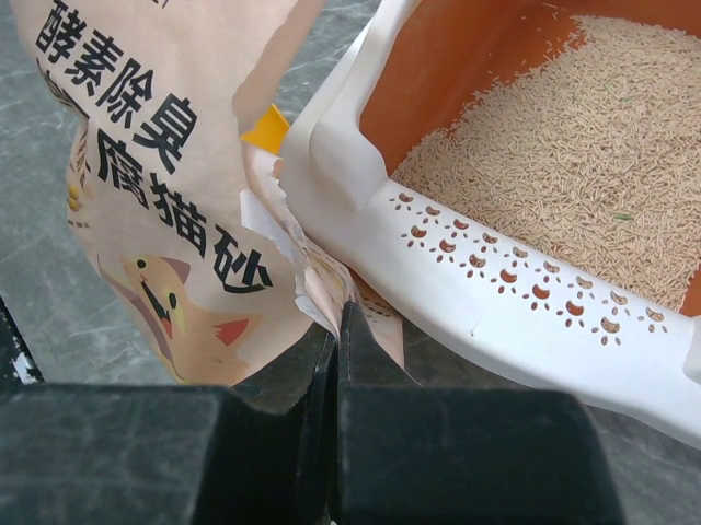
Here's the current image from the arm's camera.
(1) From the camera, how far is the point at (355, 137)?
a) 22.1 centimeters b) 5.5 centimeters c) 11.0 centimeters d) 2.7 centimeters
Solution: a
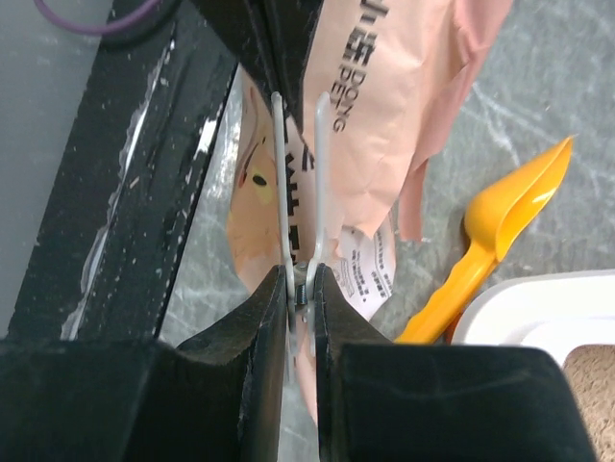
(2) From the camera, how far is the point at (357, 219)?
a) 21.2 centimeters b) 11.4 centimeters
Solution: a
